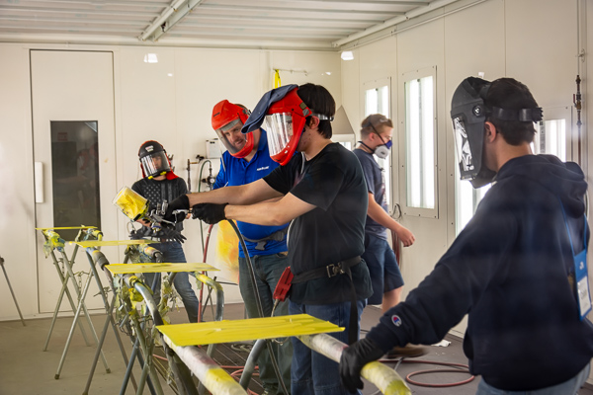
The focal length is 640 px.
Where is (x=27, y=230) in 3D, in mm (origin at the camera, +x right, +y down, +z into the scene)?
(-2769, 340, 6605)

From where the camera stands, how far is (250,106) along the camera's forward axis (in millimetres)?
7195

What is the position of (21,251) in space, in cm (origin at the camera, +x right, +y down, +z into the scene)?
(-283, 55, 660)

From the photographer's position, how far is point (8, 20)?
5930 millimetres

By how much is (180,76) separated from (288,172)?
4507 millimetres

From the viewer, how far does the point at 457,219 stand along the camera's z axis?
17.2 ft

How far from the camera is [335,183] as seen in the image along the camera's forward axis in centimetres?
231

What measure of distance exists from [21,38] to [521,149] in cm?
605

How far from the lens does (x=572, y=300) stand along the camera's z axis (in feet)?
5.14

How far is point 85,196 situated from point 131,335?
3925 millimetres

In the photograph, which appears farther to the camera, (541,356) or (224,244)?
(224,244)

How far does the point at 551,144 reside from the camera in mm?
4199

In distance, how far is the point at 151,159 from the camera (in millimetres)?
5469

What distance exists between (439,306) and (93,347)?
4.66 m

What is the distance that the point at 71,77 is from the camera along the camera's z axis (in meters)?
6.66

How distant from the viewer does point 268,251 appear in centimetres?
367

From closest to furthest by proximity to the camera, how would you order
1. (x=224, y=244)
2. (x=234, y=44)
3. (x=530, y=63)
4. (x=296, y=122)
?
(x=296, y=122) → (x=530, y=63) → (x=224, y=244) → (x=234, y=44)

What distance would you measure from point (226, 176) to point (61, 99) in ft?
11.0

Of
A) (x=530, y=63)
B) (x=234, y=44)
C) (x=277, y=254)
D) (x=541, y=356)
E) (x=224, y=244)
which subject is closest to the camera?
(x=541, y=356)

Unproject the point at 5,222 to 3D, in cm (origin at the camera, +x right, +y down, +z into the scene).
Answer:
(-297, 26, 655)

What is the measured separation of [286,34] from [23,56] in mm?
2696

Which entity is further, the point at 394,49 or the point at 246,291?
the point at 394,49

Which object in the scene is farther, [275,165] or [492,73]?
[492,73]
